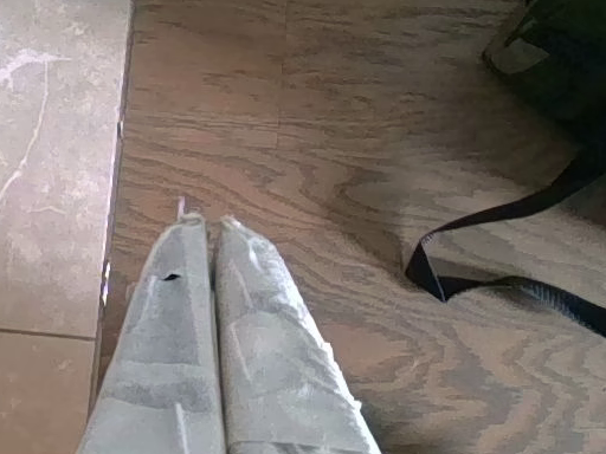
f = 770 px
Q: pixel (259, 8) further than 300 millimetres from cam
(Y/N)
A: Y
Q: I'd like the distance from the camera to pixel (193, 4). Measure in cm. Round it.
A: It's roughly 63 centimetres from the lens.
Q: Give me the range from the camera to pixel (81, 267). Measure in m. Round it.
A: Its depth is about 0.57 metres.
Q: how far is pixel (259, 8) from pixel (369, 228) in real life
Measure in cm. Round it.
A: Somewhere around 20 centimetres.
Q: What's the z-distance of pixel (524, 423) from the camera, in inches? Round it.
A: Approximately 25 inches.
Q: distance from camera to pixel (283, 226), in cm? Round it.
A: Around 62 centimetres.
